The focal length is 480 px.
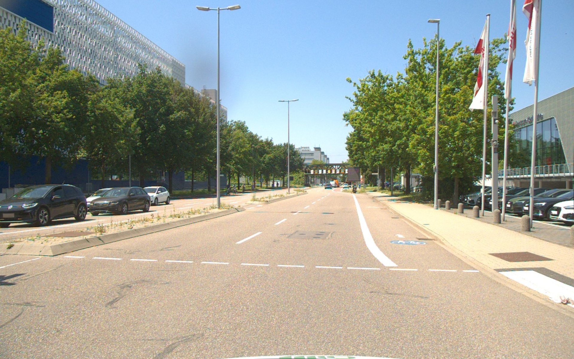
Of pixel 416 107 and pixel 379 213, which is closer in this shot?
pixel 379 213

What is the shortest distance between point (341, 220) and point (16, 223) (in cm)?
1279

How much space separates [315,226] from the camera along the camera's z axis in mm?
17822

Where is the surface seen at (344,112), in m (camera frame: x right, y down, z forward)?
(5.75, -6.71, 52.77)

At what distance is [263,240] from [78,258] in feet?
16.4

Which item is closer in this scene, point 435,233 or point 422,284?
point 422,284

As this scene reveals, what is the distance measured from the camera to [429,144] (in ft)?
96.8

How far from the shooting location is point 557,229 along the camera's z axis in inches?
620

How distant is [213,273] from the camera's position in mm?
8069

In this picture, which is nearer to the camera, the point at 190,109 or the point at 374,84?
the point at 374,84

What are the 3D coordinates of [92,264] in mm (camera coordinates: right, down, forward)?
(-3649, 1532, 8854)

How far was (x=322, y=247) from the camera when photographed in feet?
38.1

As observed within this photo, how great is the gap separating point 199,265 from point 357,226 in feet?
32.7

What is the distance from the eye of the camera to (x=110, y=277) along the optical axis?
25.3 feet

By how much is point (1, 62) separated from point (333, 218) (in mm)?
25252

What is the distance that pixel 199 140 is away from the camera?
233 feet

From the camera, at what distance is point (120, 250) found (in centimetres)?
1049

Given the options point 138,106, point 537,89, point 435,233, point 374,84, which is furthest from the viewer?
point 138,106

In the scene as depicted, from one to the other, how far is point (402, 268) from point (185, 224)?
9990mm

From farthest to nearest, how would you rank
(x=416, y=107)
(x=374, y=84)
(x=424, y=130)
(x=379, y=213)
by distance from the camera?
(x=374, y=84)
(x=416, y=107)
(x=424, y=130)
(x=379, y=213)

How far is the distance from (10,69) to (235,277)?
30652 mm

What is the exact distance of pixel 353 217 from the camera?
22.9 metres

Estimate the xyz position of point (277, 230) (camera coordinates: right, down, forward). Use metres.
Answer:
(-0.47, 1.72, 16.08)
